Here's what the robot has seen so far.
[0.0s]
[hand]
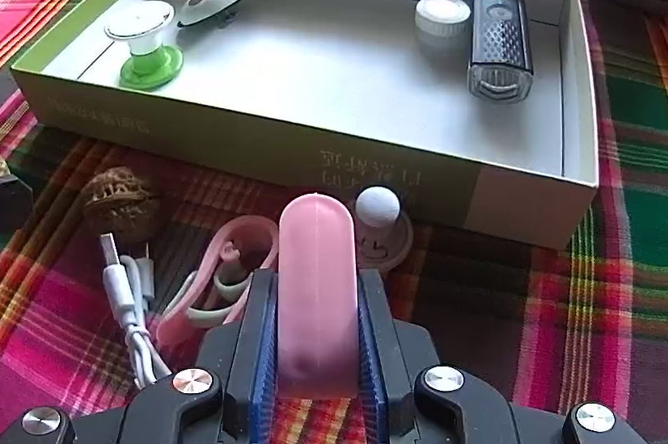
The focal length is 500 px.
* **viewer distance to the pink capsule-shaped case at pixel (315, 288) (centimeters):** 10.7
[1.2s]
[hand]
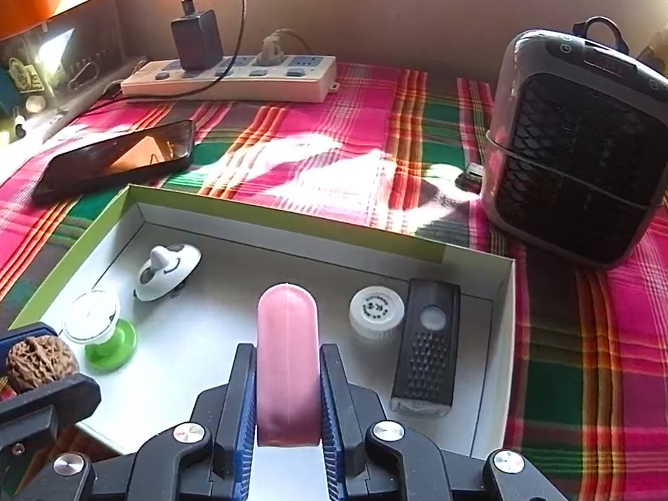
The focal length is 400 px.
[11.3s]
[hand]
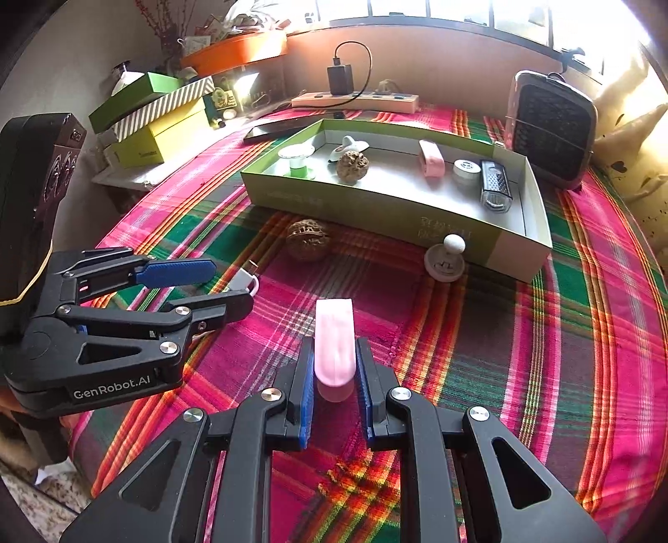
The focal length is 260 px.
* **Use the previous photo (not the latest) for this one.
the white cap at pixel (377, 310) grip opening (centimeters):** 2.7
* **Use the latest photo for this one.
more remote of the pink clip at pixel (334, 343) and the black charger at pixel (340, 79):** black charger
